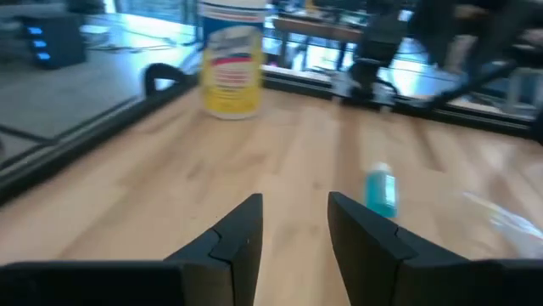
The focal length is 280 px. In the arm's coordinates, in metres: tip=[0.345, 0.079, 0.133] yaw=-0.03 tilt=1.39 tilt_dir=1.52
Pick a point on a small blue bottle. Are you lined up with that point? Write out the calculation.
Small blue bottle: pixel (382, 195)
Where the gripper would land if it went straight down: below the picture
Gap right in the picture ≈ 0.131 m
Gap up in the picture ≈ 0.172 m
Picture right, in the arm's axes = (cos(yaw), sin(yaw)) = (cos(-0.03), sin(-0.03)) = (1.000, -0.030)
Picture up, in the arm's axes = (-sin(yaw), cos(yaw)) = (0.030, 1.000)
Move = gap right · picture right + gap up · picture up = 0.131 · (1.000, -0.030) + 0.172 · (0.030, 1.000) = (0.136, 0.168) m
Goal = tip + move = (0.345, 0.079) + (0.136, 0.168) = (0.481, 0.247) m
Length of the move = √(0.136² + 0.168²) = 0.216 m
Lined up (within 0.02 m)? 0.216 ≥ 0.02, so no
